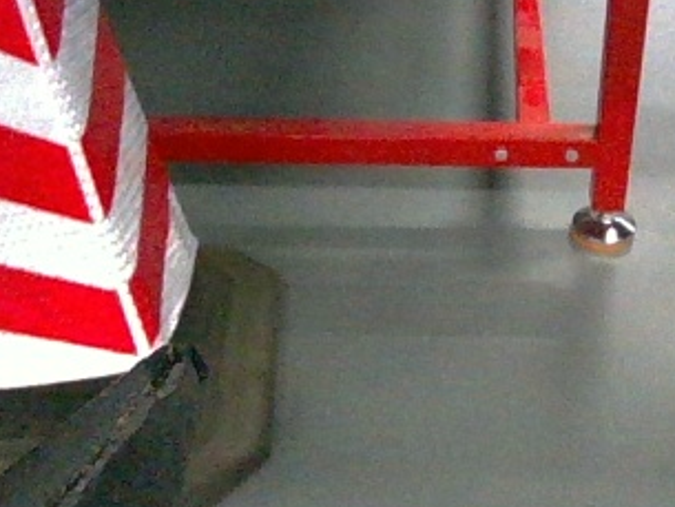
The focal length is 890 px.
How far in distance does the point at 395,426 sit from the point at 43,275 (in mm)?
342

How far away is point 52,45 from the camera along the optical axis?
26.57 inches

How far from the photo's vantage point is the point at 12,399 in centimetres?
81.2

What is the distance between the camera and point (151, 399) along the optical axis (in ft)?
0.32

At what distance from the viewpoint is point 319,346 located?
0.96 m

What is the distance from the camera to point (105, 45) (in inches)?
30.42

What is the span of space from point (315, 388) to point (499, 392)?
0.599ft

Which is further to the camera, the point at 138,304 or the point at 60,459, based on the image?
the point at 138,304

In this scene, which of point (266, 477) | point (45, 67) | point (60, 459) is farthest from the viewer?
point (266, 477)

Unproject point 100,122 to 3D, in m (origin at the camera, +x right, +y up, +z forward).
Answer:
(-0.188, 0.107, 0.743)

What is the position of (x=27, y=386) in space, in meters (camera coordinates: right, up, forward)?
(-0.254, -0.109, 0.798)

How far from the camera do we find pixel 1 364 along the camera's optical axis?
2.590ft

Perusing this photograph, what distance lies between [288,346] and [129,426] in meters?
0.88

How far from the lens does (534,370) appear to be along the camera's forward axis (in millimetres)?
903

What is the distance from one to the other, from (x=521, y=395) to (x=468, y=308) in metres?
0.14

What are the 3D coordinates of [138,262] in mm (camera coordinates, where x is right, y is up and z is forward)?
(-166, -6, 790)

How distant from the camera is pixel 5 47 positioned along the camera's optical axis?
66.5 centimetres

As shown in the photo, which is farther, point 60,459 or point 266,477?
point 266,477

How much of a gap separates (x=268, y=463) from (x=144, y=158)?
29.9cm

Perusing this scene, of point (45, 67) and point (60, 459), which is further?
point (45, 67)

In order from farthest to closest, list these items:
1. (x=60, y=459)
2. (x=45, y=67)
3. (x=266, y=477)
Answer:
(x=266, y=477) > (x=45, y=67) > (x=60, y=459)

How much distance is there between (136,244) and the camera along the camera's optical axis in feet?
2.59

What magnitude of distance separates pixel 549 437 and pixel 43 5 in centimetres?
57.0
